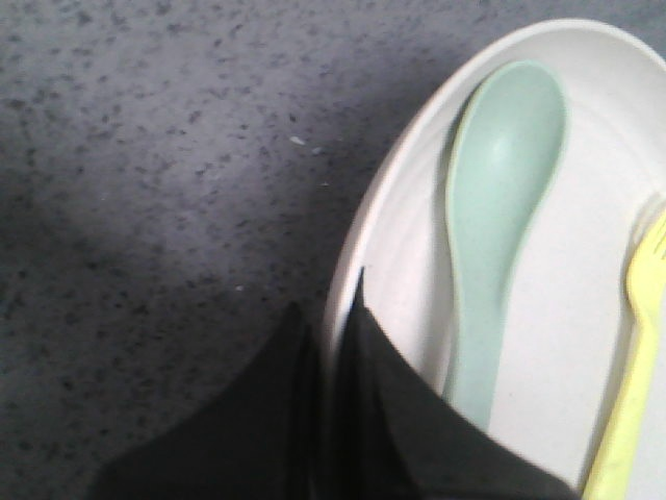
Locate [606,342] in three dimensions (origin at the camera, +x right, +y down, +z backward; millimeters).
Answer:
(111, 47, -209)

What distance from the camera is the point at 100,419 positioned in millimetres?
129

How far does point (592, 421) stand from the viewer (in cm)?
20.4

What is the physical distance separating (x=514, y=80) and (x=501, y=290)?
7.2 centimetres

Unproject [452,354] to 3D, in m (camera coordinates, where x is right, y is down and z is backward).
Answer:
(0.040, 0.043, -0.173)

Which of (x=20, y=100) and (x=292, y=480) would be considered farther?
(x=20, y=100)

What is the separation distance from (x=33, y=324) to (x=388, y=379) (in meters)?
0.090

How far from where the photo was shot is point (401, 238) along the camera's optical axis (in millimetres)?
163

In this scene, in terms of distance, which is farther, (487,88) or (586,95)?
(586,95)

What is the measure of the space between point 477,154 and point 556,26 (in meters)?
0.045

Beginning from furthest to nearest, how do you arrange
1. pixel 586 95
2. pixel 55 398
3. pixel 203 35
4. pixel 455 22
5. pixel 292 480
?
1. pixel 455 22
2. pixel 586 95
3. pixel 203 35
4. pixel 55 398
5. pixel 292 480

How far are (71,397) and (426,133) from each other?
0.123 meters

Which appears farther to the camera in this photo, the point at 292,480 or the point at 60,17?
the point at 60,17

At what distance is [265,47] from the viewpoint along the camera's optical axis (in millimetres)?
170

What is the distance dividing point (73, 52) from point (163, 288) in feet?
0.219

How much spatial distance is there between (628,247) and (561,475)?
96mm

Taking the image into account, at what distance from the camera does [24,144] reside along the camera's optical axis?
0.416 feet

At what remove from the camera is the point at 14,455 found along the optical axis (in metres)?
0.118

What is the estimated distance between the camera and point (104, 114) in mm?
139

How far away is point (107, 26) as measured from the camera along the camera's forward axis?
141mm

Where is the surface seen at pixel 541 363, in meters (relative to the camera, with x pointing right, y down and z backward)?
(0.078, 0.051, -0.192)

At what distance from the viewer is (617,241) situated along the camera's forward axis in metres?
0.215

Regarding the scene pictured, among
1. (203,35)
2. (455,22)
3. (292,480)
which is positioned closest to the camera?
(292,480)
